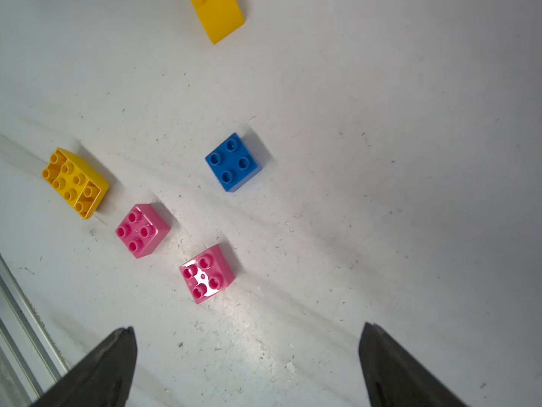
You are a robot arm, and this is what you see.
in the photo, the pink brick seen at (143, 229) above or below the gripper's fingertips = Above
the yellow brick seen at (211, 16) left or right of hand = Left
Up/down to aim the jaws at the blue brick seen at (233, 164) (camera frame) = Up
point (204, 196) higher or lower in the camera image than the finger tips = Higher
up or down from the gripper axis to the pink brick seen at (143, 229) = Down
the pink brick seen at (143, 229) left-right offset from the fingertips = Left by 8.6 cm
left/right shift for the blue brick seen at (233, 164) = Left by 1.0 cm
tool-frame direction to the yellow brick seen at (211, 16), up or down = Up
